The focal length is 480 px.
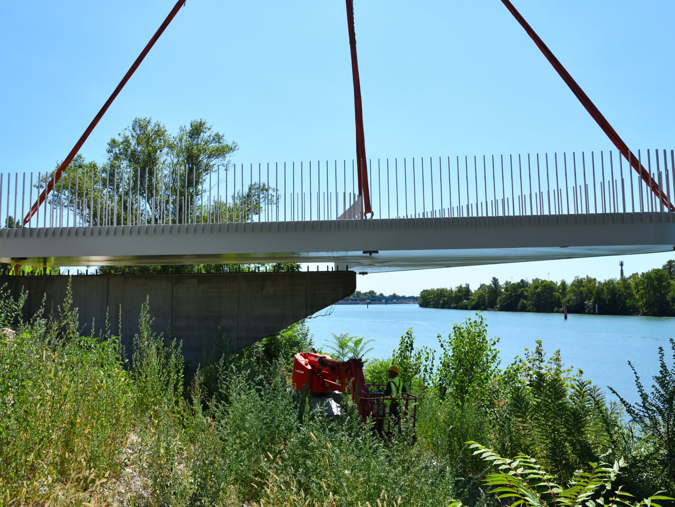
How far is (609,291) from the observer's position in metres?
51.3

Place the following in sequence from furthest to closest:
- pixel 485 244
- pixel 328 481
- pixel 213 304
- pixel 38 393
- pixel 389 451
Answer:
pixel 213 304 > pixel 485 244 > pixel 389 451 > pixel 38 393 > pixel 328 481

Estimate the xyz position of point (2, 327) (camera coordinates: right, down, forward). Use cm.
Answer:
(-271, 60, 383)

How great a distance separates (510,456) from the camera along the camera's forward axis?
17.9ft

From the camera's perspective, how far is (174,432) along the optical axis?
4.31 metres

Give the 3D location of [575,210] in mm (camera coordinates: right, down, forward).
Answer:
(4227, -760, 8762)

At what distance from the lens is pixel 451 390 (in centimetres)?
908

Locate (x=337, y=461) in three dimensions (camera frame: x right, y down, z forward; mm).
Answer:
(-2, 1428, 3335)

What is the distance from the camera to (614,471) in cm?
248

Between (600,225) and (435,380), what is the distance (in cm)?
414

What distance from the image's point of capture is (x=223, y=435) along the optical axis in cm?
413

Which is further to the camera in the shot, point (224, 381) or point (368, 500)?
point (224, 381)

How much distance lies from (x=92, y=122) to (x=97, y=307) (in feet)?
14.7

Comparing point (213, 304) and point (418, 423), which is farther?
point (213, 304)

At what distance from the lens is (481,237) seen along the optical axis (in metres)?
8.69

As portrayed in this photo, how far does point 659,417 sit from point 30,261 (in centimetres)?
1176

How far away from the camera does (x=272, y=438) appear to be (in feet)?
14.5

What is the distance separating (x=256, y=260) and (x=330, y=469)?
8300mm

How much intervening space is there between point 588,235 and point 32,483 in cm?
863

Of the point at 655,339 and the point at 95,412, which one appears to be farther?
the point at 655,339

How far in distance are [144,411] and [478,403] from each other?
188 inches

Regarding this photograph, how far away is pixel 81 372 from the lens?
14.7ft

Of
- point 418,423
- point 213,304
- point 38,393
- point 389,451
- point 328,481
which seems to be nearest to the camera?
point 328,481
